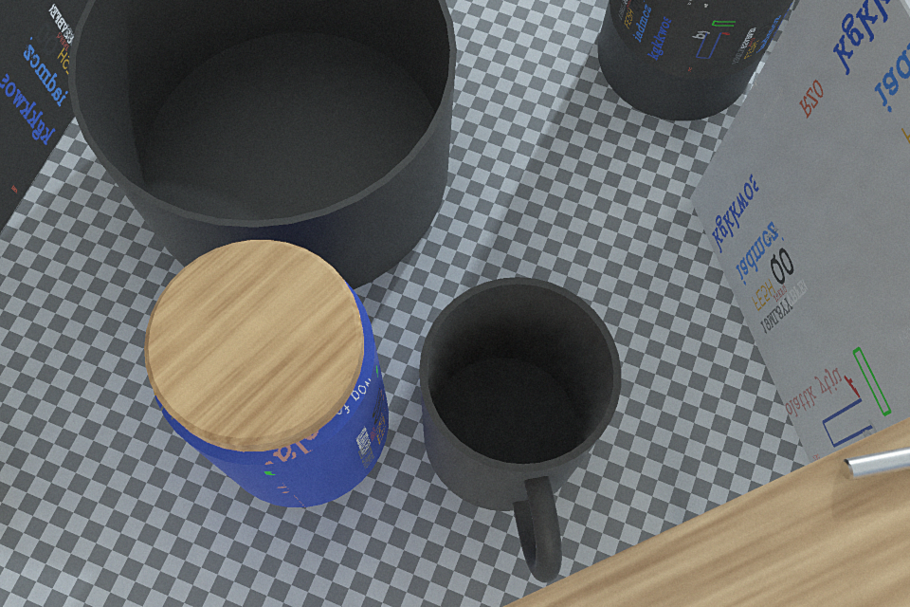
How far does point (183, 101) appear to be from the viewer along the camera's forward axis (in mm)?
501

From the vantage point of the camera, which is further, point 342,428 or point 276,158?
point 276,158

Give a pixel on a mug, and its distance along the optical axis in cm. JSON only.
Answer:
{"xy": [517, 401], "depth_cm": 44.5}

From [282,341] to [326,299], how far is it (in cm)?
2.2

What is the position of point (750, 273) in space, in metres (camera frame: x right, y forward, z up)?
(0.143, 0.445, 0.014)

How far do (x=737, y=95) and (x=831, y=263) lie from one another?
16.6 centimetres

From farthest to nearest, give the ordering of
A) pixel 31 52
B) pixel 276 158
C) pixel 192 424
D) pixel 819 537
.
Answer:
1. pixel 31 52
2. pixel 276 158
3. pixel 192 424
4. pixel 819 537

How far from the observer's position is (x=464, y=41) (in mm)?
523

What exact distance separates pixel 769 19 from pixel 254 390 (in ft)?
0.973

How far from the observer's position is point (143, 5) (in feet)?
1.464

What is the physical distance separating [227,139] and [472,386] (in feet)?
0.619

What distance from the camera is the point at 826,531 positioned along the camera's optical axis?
0.187 meters

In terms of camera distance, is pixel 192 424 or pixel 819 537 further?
pixel 192 424

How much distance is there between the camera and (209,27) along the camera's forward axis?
1.616 feet

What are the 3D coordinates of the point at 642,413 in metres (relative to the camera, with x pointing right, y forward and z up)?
(0.091, 0.448, -0.054)

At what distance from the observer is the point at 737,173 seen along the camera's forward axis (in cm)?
42.8

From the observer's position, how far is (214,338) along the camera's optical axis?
0.321 meters

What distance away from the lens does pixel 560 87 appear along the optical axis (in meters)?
0.513
